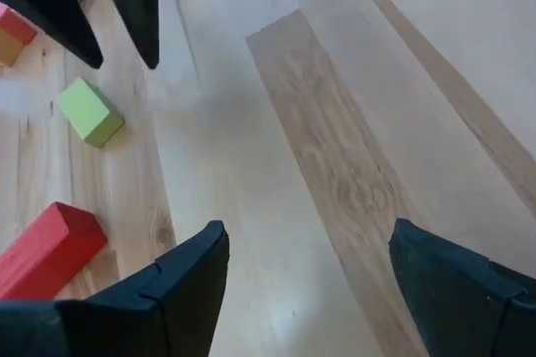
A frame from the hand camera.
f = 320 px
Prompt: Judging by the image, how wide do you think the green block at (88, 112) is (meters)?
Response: I'd say 0.032 m.

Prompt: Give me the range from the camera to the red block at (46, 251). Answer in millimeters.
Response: Approximately 190 mm.

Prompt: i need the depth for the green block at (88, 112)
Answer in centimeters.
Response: The green block at (88, 112) sits about 24.5 cm away.

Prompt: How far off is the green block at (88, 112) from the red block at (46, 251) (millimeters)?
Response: They're about 110 mm apart.

